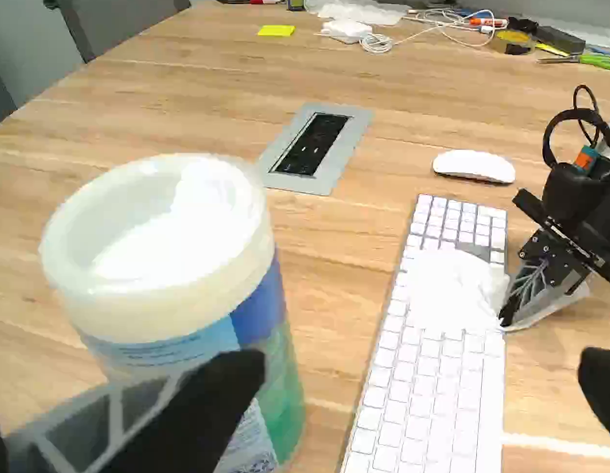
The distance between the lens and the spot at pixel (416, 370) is 15.2 inches.
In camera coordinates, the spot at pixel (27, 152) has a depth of 29.1 inches.
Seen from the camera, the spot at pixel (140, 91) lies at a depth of 34.6 inches.
